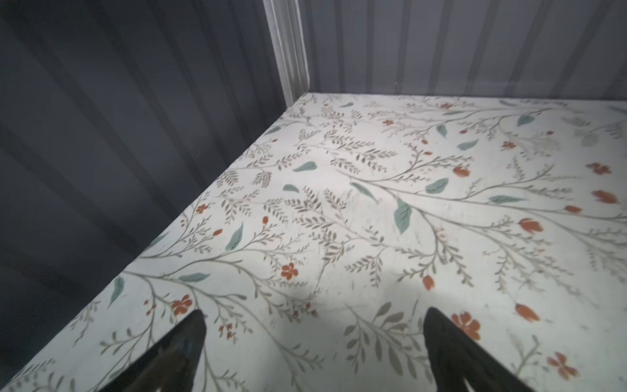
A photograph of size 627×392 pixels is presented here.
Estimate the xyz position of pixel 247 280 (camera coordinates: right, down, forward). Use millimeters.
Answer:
(-57, 67, 186)

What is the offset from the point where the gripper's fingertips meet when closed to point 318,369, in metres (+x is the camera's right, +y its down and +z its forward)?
(0.004, 0.050, 0.043)

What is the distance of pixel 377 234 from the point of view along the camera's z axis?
0.20m

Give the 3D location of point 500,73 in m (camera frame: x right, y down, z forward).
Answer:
(0.293, -0.180, 0.344)

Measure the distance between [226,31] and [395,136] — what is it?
0.922ft

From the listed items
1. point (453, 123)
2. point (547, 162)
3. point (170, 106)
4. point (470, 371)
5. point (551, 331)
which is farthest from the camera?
point (453, 123)

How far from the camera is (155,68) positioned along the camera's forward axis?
0.807ft

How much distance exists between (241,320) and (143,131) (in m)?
0.22

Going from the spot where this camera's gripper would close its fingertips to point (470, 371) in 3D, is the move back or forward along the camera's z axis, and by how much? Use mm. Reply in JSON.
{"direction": "back", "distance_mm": 27}

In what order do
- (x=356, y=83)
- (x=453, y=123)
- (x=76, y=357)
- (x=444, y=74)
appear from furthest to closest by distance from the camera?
1. (x=356, y=83)
2. (x=444, y=74)
3. (x=453, y=123)
4. (x=76, y=357)

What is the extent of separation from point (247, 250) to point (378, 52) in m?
0.39

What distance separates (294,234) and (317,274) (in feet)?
0.15

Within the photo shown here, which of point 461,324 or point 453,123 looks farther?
point 453,123

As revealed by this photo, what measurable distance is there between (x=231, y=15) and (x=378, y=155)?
289mm

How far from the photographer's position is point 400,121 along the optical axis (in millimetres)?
321

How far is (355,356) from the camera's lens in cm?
13.9

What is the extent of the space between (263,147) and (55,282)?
0.831 feet

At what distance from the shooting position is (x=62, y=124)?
0.625ft

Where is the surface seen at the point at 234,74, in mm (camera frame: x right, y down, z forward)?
(-125, -180, 348)

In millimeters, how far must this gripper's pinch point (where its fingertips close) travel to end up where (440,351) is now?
50

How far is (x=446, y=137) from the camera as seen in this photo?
0.28m

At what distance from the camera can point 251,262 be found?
19.8cm

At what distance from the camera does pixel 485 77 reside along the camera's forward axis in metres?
0.36

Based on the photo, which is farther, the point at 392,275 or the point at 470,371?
the point at 392,275

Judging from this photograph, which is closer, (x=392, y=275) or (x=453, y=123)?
(x=392, y=275)

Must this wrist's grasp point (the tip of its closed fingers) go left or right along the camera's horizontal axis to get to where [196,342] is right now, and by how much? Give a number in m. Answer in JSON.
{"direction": "left", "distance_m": 0.046}

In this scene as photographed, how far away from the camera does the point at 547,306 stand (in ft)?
0.46
